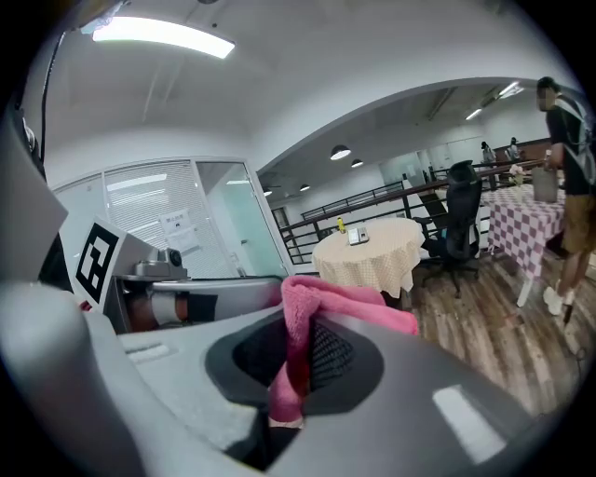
<question>What's the camera's distance to pixel (x=336, y=185)? I need it in meters.</question>
<answer>7.97</answer>
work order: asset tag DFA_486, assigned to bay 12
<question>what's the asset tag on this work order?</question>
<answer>the asset tag is DFA_486.</answer>
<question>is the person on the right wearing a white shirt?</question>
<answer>no, the shirt is dark.</answer>
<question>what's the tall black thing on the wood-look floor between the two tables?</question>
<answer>it's an office chair.</answer>
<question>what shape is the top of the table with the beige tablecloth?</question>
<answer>round</answer>
<question>How far does the distant round table at (x=368, y=257) lie from the point of view of this shot? I need it in meters.</question>
<answer>0.93</answer>
<question>Does pixel (x=308, y=110) appear deeper in the image than pixel (x=278, y=144)?</question>
<answer>No</answer>
